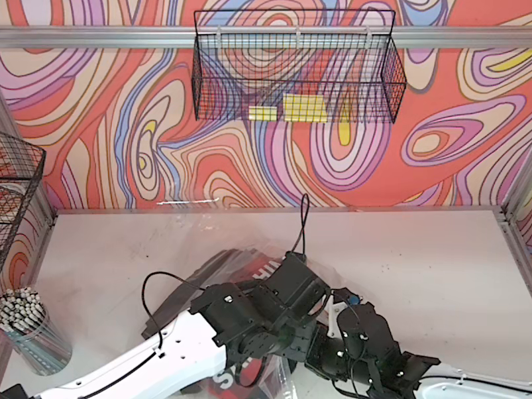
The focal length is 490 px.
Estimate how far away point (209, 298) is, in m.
0.527
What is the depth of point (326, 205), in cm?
126.2
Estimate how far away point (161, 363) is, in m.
0.476
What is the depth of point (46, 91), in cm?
101.5
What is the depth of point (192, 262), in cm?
107.2
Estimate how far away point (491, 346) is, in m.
0.989
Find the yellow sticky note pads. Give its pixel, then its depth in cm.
(296, 110), 84.7 cm
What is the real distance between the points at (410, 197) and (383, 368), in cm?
69.8
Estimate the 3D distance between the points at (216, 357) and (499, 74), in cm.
89.2
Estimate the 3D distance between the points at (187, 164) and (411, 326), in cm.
63.1
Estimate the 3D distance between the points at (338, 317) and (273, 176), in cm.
58.4
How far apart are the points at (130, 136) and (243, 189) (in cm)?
30.0
